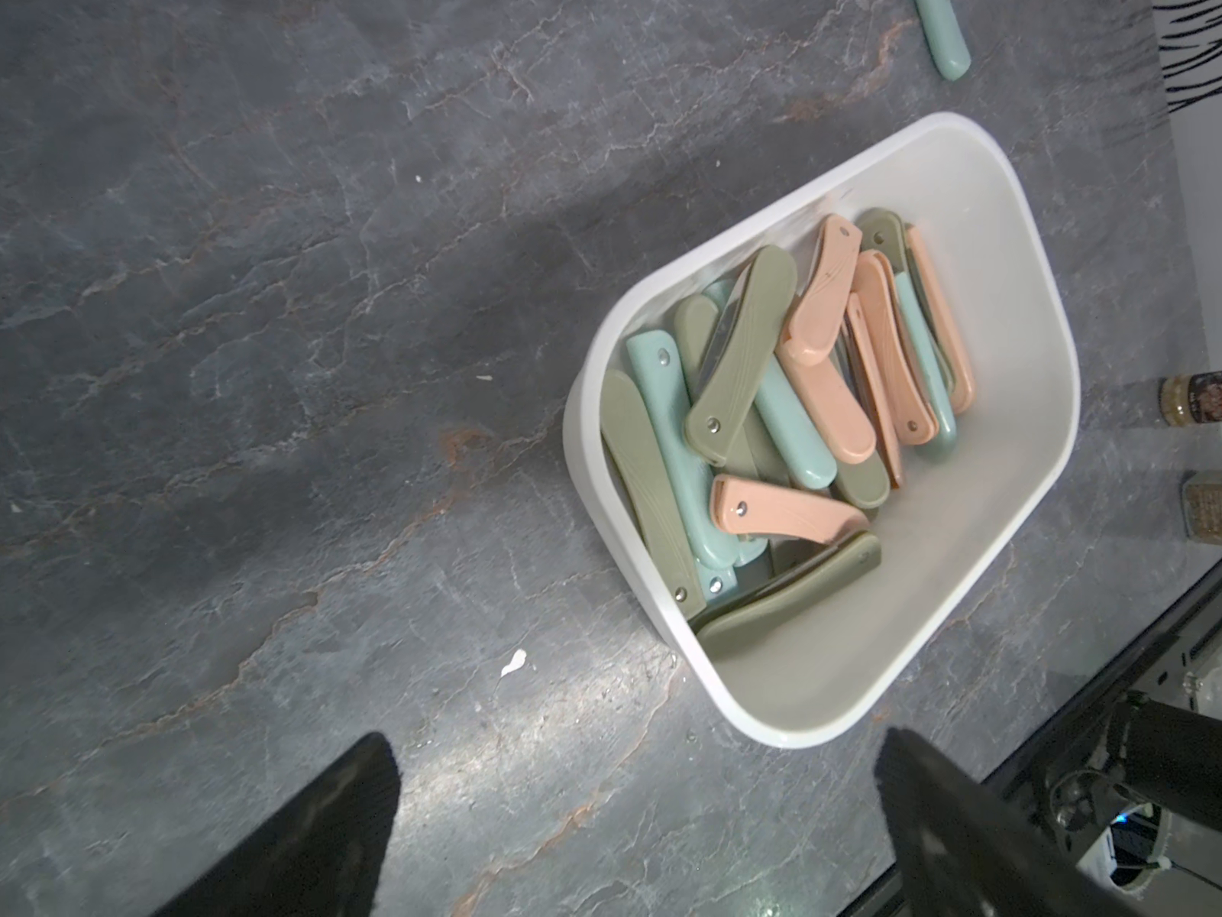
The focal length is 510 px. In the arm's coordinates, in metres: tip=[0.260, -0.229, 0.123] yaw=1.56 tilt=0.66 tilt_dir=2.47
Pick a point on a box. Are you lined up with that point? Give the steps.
Box: pixel (1035, 444)
Where the gripper would land if lowered straight down: (506, 614)
Error right in the picture ≈ 0.244 m
Error up in the picture ≈ 0.065 m
Picture right, in the arm's axes = (cos(yaw), sin(yaw)) = (cos(1.56), sin(1.56)) = (0.011, 1.000)
Picture up, in the arm's axes = (-sin(yaw), cos(yaw)) = (-1.000, 0.011)
Move = error right · picture right + error up · picture up = 0.244 · (0.011, 1.000) + 0.065 · (-1.000, 0.011) = (-0.062, 0.245) m
Target = tip + move = (0.260, -0.229) + (-0.062, 0.245) = (0.198, 0.016) m
Length of the move = √((-0.062)² + 0.245²) = 0.253 m
Lined up (within 0.02 m)? 0.253 ≥ 0.02, so no
